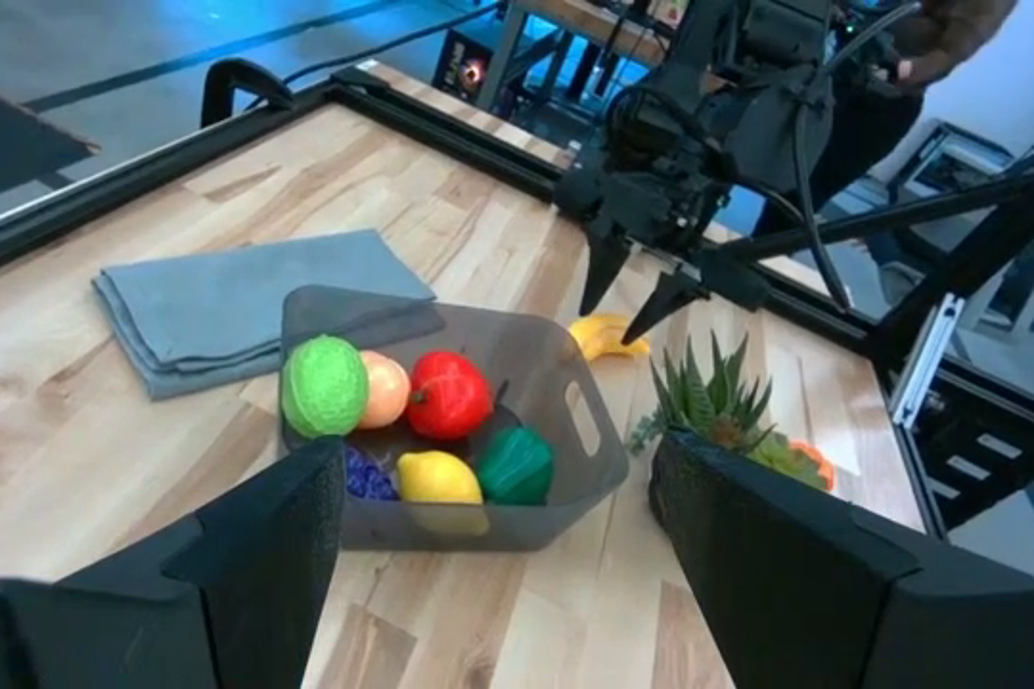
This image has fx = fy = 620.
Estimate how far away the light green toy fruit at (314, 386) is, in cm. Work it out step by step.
Actual size ≈ 4.5 cm
Edges: (284, 386), (366, 386)
Size in pixels = 366 - 284 = 82 px
Depth = focal length × actual size / size in pixels = 620 × 4.5 / 82 = 34.0 cm
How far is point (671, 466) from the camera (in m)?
0.100
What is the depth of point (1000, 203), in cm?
60.4
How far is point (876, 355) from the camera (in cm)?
72.0
